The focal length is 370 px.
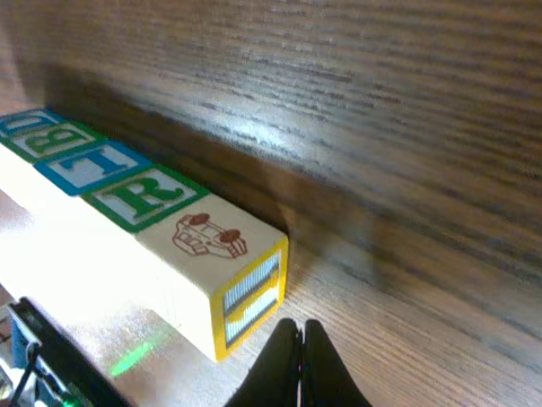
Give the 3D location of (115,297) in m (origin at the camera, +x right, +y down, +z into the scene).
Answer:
(-0.099, 0.061, 0.242)

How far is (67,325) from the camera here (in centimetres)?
39.3

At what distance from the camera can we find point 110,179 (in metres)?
0.12

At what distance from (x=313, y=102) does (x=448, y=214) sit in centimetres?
3.7

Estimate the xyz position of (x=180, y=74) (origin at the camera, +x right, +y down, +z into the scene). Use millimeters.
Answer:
(-26, -37, 107)

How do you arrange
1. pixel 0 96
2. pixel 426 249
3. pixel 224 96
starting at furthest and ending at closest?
pixel 0 96, pixel 224 96, pixel 426 249

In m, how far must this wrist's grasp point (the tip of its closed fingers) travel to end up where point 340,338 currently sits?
0.02

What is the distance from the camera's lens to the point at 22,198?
15.4cm

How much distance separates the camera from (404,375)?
0.321ft

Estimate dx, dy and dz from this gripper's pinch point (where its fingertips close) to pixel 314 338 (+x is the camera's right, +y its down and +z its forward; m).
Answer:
(0.003, -0.005, -0.015)

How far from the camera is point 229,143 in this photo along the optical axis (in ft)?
0.35

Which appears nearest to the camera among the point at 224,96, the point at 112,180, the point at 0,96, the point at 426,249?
the point at 426,249

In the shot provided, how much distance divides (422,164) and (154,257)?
6.8cm

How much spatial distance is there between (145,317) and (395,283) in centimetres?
17.4

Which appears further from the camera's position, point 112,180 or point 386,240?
point 112,180

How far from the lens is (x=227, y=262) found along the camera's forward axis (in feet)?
0.31

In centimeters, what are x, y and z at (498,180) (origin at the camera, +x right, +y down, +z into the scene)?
(4.0, -0.4, 6.2)

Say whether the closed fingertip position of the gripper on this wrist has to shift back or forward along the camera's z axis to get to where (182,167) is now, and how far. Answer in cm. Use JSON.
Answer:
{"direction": "forward", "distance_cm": 3.3}

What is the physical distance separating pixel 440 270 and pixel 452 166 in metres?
0.02

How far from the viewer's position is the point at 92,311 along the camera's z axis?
0.979 ft

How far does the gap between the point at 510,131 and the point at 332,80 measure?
3.5 cm

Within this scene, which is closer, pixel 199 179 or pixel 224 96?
pixel 224 96

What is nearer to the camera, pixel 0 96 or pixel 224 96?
pixel 224 96

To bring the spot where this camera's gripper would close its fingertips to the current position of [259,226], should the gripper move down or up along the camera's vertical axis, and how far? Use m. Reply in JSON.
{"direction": "up", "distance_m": 0.028}

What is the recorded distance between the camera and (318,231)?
0.10m

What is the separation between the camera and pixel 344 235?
0.09 metres

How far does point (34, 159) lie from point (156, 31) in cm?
6.5
